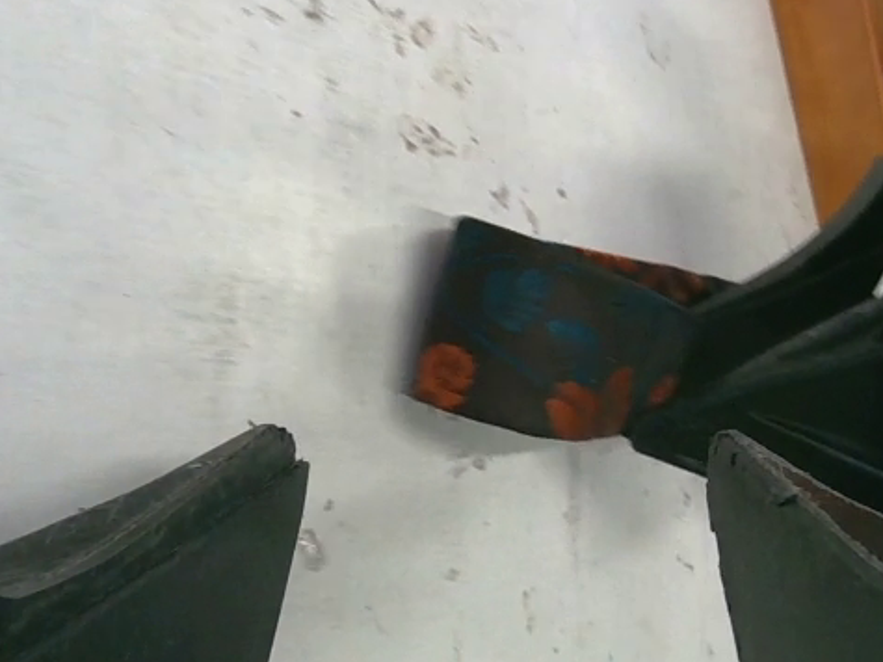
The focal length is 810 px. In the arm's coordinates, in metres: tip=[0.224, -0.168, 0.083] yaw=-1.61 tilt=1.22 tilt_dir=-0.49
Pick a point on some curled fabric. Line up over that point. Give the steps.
Curled fabric: at (562, 324)
Spot straight below the gripper: (269, 444)
Error right in the picture ≈ 0.062 m
Error up in the picture ≈ 0.033 m
Picture right, in the arm's axes = (cos(yaw), sin(yaw)) = (cos(-1.61), sin(-1.61)) = (-0.039, -0.999)
Picture up, in the arm's axes = (-sin(yaw), cos(yaw)) = (0.999, -0.039)
Move = error right · picture right + error up · picture up = 0.062 · (-0.039, -0.999) + 0.033 · (0.999, -0.039) = (0.031, -0.063) m
New position = tip + move = (0.224, -0.168) + (0.031, -0.063) = (0.255, -0.231) m
Distance to move = √(0.031² + (-0.063)²) = 0.070 m
Lined up already (within 0.02 m)? 0.070 ≥ 0.02, so no
